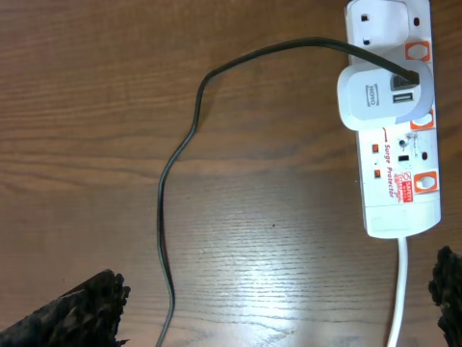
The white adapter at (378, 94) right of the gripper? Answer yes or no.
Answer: yes
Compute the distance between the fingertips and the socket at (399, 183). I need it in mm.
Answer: 209 millimetres
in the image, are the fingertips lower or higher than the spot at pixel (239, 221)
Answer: lower
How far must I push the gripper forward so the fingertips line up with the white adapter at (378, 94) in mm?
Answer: 159 millimetres
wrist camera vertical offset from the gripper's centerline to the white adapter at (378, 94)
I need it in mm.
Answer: up by 28 millimetres
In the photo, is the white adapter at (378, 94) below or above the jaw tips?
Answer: above
